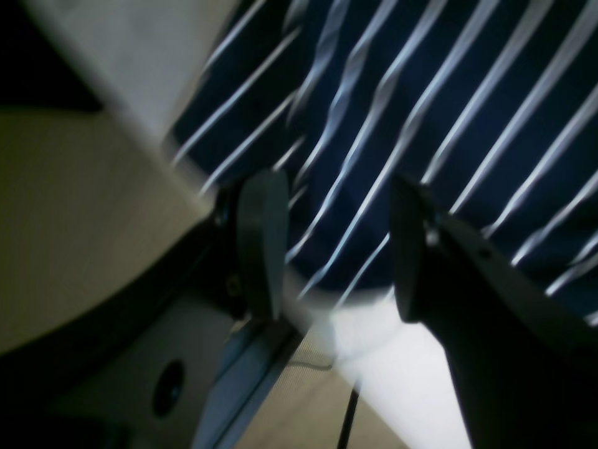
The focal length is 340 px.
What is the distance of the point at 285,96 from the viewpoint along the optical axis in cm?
23.7

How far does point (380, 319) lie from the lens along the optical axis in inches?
9.95

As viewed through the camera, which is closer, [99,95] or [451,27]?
[451,27]

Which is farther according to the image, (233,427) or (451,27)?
(233,427)

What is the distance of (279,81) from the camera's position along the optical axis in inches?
9.31

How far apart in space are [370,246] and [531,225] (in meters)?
0.105

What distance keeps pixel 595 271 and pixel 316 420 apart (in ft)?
3.351

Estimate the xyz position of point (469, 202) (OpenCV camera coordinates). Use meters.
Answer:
(0.111, -0.014, 0.213)

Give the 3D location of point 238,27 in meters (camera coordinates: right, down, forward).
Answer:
(-0.041, -0.134, 0.238)

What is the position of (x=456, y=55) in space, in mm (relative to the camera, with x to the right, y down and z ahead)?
(96, -103, 199)

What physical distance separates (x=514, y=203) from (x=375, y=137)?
0.326ft

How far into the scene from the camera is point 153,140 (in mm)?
280

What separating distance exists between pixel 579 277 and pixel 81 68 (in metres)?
0.397

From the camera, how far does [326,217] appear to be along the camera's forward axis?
0.245 meters

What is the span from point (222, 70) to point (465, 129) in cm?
17.1

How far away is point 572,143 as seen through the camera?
0.620ft

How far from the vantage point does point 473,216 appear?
0.213 metres

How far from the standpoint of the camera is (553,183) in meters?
0.197

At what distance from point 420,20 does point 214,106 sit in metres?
0.150

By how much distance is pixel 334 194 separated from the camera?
0.785ft
